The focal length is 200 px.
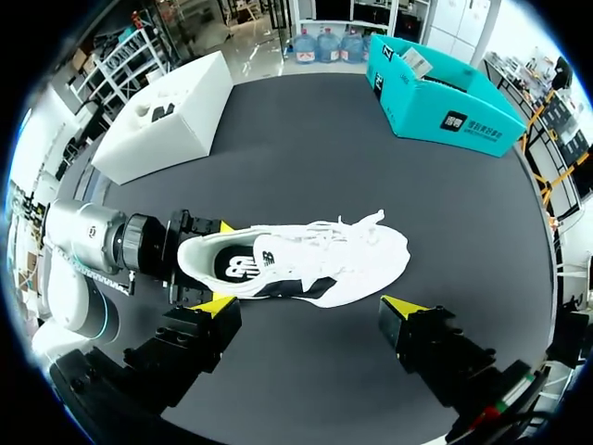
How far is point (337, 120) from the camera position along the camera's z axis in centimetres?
37.7

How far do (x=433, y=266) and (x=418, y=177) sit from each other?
0.560 feet

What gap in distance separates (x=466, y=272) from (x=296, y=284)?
31.2cm

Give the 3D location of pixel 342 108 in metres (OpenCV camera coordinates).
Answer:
(0.075, -0.282, 0.391)

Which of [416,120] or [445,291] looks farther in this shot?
[416,120]

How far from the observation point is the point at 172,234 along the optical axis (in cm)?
21.5

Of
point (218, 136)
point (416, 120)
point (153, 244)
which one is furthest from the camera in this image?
point (218, 136)

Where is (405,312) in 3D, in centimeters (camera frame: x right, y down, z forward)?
(4.4, 3.9, 7.6)

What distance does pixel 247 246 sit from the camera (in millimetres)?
257

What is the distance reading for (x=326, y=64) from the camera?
1.730 meters

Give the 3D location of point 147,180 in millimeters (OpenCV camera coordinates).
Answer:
(-420, -123, 361)

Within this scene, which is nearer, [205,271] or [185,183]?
[205,271]

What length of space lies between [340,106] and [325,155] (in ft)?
0.541

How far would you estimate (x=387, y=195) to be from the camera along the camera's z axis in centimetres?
31.8

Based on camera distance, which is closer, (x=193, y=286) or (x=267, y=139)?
(x=193, y=286)

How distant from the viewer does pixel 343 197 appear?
320 mm

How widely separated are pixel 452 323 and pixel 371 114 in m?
0.453

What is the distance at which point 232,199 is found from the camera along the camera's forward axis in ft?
1.073

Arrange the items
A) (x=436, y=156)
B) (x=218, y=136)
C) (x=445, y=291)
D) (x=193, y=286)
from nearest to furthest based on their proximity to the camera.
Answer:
(x=193, y=286) → (x=445, y=291) → (x=436, y=156) → (x=218, y=136)

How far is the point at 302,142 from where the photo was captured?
0.359 meters

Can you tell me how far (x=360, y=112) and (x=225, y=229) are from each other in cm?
38.1

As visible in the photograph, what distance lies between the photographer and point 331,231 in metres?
0.210

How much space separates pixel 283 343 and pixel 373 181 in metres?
0.308
